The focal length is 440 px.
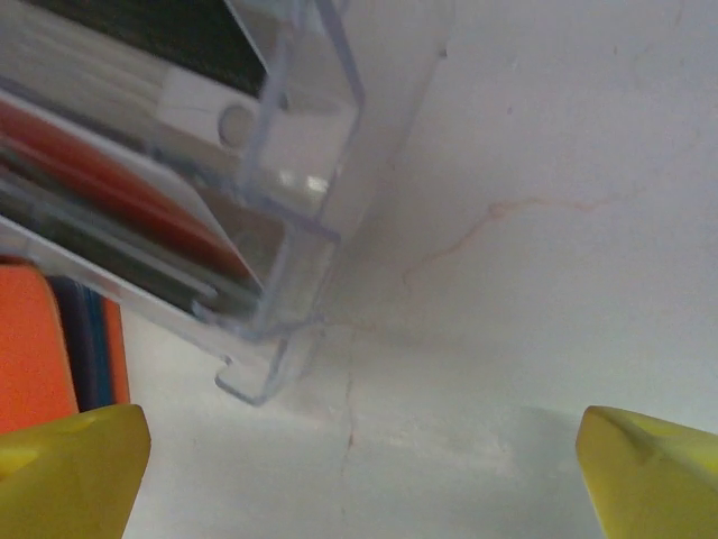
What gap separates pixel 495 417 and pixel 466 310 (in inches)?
1.18

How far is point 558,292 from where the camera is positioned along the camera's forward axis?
0.109 m

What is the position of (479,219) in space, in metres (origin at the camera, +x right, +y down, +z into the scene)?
(0.031, -0.013, 0.111)

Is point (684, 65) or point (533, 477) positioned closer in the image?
point (684, 65)

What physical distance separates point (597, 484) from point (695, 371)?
0.135 ft

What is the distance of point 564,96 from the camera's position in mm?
103

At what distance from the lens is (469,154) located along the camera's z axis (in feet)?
0.359

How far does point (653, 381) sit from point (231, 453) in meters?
0.120

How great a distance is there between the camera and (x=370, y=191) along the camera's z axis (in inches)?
4.58

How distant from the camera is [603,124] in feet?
0.334

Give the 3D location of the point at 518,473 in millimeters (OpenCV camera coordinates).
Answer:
(44, 55, 118)

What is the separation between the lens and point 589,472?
9.1 centimetres

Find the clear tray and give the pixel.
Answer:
(320, 146)

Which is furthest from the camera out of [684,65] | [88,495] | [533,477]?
[533,477]

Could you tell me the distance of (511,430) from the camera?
11.7cm

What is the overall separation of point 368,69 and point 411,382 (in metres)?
0.083

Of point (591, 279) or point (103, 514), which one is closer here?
point (103, 514)

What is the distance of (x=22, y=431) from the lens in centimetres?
7.9
